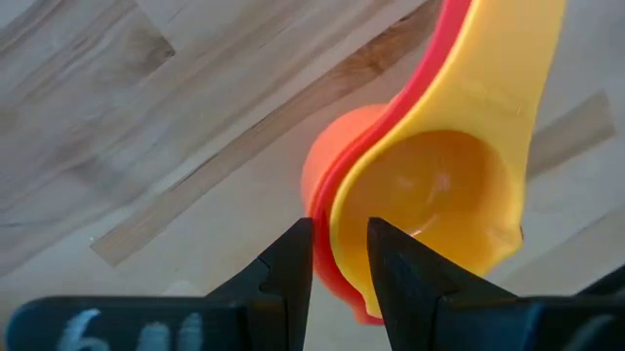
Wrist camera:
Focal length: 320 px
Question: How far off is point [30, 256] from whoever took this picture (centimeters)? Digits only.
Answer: 15.7

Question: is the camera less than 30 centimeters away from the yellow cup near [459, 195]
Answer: yep

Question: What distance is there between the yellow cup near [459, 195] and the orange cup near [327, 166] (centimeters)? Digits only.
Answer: 6.0

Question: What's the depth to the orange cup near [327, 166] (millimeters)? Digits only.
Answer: 111

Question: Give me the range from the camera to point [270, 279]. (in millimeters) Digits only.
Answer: 64

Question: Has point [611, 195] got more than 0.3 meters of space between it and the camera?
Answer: nope

